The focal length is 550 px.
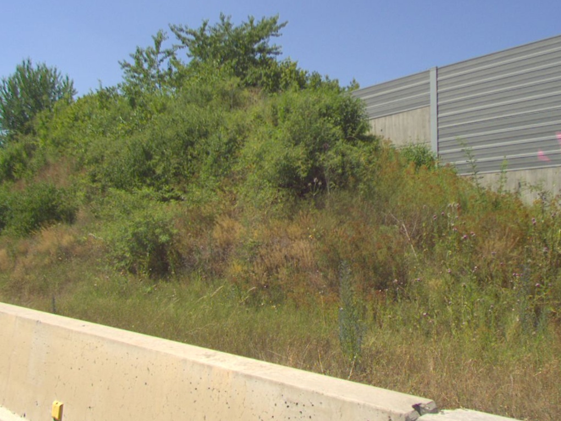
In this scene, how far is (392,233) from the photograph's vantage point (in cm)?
906

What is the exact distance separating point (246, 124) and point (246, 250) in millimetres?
4829

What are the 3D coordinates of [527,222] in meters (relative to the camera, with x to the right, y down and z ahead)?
(3.87, 0.18, 8.71)

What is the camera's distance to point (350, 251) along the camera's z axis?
868cm

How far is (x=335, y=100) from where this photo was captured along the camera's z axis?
1259 cm

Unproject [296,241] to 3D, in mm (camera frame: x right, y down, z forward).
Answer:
(276, 542, 9783)

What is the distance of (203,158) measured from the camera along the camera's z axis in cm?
1375

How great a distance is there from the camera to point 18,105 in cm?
3840

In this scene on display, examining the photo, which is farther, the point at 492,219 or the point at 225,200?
the point at 225,200

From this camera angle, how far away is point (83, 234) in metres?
14.3

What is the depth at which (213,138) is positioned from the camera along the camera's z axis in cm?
1290

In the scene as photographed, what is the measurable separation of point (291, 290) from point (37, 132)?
3193 cm

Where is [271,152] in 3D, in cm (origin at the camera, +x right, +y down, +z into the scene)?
(-18, -115, 1130)

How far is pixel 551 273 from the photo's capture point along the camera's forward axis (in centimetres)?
800

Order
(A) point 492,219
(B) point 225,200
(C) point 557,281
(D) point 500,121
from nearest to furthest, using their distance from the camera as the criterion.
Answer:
(C) point 557,281 < (A) point 492,219 < (B) point 225,200 < (D) point 500,121

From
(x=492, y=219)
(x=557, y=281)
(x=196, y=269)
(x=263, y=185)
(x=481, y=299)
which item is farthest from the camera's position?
(x=263, y=185)

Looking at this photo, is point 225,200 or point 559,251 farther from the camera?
point 225,200

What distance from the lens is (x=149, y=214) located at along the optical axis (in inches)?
432

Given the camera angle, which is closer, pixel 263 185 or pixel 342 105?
pixel 263 185

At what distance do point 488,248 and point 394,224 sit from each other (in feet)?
6.31

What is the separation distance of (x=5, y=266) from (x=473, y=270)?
38.9 feet

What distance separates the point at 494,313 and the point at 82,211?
11777mm

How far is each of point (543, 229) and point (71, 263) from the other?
10.5 metres
